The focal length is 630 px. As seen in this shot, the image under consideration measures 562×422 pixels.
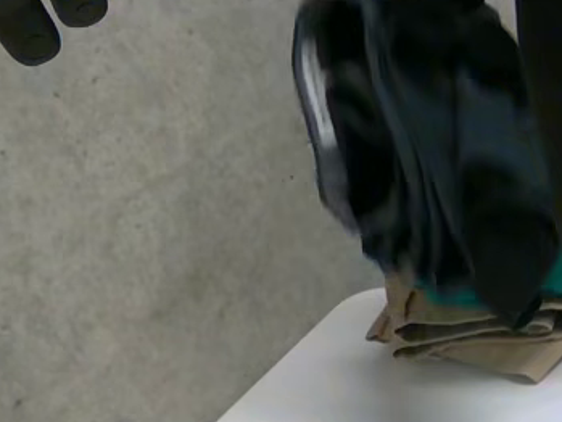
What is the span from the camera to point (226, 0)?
93.8cm

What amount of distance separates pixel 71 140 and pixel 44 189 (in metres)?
0.069

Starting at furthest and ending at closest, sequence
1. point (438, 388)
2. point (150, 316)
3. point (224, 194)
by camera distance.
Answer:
point (224, 194) > point (150, 316) > point (438, 388)

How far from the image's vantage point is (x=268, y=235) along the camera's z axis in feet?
2.970

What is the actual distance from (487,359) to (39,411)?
45.5 cm

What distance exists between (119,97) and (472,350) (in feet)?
1.650

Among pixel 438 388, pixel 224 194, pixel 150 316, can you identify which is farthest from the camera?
pixel 224 194

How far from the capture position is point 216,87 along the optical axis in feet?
2.927

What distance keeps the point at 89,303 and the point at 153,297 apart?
84 mm

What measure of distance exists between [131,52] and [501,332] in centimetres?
55.0

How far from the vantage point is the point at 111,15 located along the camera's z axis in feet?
2.599

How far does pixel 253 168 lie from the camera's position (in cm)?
91.0

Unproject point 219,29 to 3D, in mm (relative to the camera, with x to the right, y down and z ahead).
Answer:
(-89, -263, 916)

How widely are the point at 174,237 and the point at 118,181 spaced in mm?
101

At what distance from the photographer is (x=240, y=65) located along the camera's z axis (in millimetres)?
933

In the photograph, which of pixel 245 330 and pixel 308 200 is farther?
pixel 308 200

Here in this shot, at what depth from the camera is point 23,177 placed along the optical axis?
67.4 cm

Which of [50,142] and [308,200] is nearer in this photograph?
[50,142]

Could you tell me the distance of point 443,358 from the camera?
0.686 meters

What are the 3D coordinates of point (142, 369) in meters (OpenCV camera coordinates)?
(-0.161, 0.185, 0.732)

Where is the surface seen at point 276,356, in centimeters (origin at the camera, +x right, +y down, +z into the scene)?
(-0.7, 20.2, 87.7)

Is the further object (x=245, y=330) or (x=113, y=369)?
(x=245, y=330)

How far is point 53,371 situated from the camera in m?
0.660
